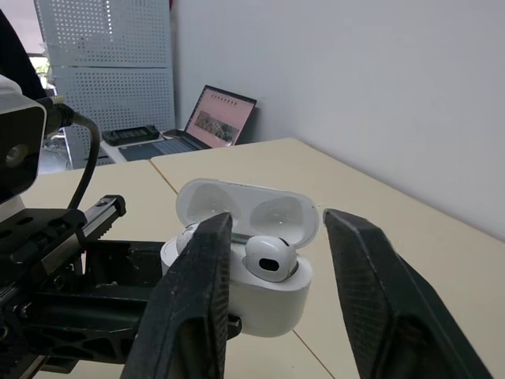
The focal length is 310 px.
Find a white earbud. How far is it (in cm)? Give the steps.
Position in the image: (271, 260)
Edge pixels: (245, 255), (297, 262)
Span in pixels = √((297 - 245)² + (262 - 255)²) = 52 px
Real span ≈ 1.7 cm
Distance from the camera = focal length × real span / span in pixels = 310 × 1.7 / 52 = 10.1 cm
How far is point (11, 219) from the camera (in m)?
0.131
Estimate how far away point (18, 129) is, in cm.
11.3
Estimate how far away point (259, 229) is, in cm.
10.8
